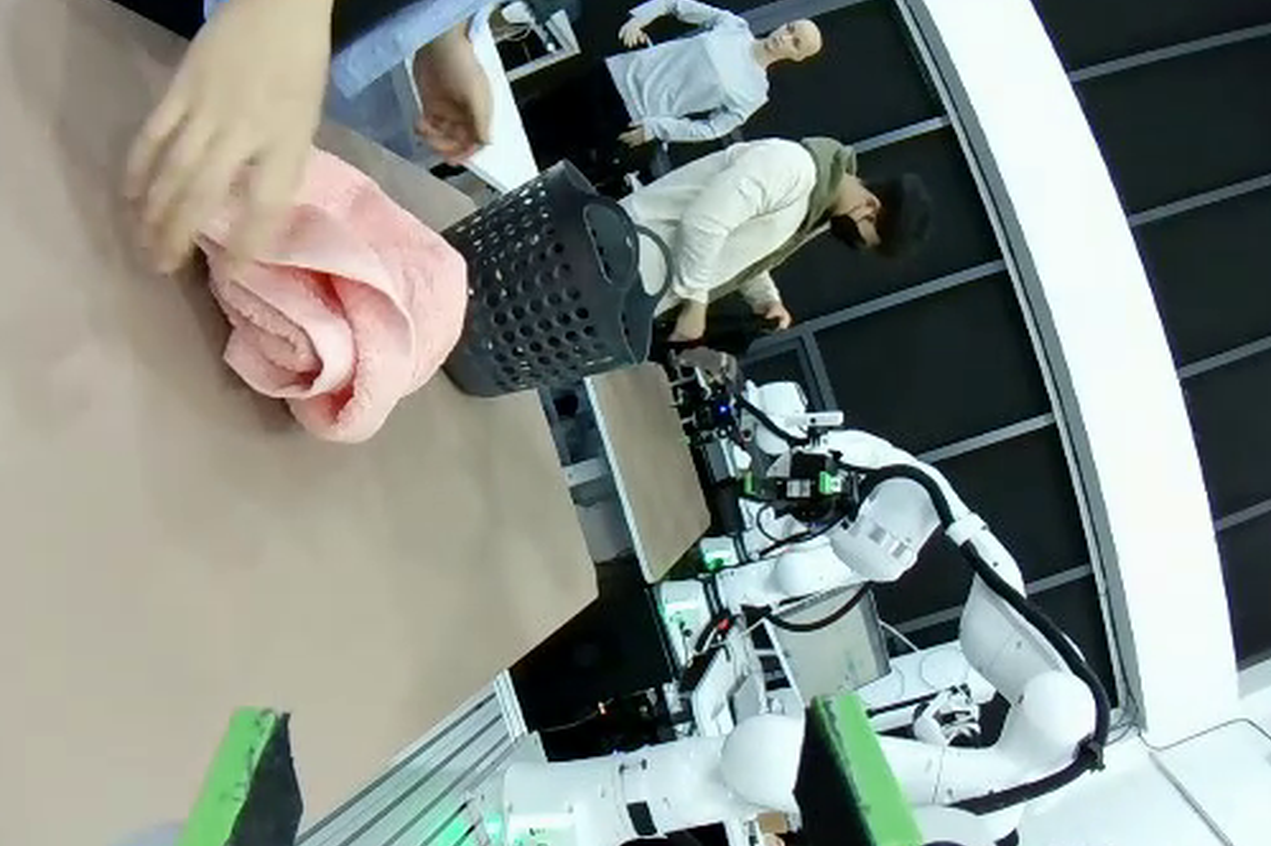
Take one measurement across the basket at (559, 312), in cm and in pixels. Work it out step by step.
Actual size: about 20.9 cm
Edges: (514, 192), (562, 382)
Apparent size = sqrt((562 - 514)^2 + (382 - 192)^2) = 196 px
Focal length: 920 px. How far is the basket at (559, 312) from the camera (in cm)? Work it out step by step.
Distance from the camera = focal length * actual size / apparent size = 920 * 20.9 / 196 = 98.1 cm
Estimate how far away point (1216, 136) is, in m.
3.911
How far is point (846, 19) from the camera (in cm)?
481.3
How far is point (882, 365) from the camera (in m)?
4.907
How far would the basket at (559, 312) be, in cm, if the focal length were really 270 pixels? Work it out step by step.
Distance from the camera = focal length * actual size / apparent size = 270 * 20.9 / 196 = 28.8 cm
